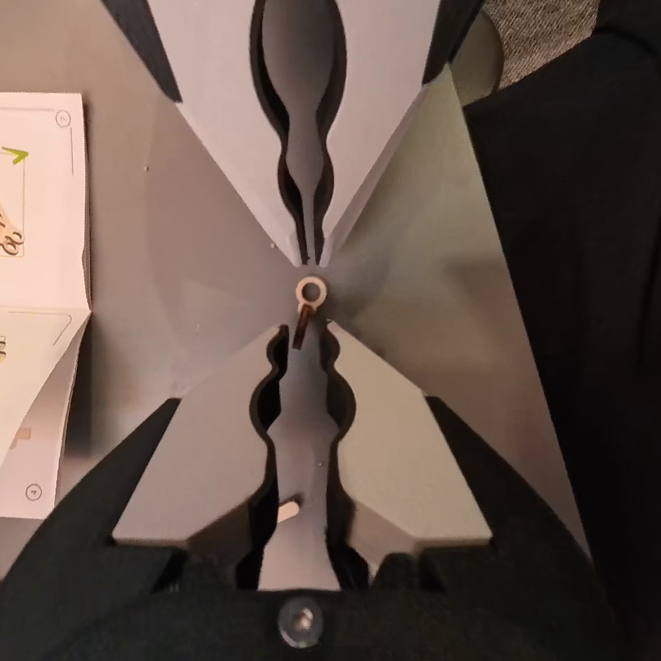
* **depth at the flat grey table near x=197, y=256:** 16.2 centimeters
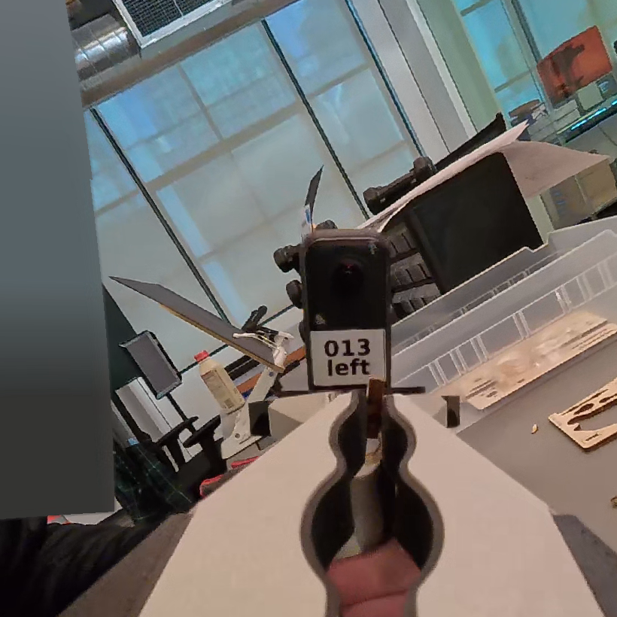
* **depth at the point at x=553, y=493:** 37.3 centimeters
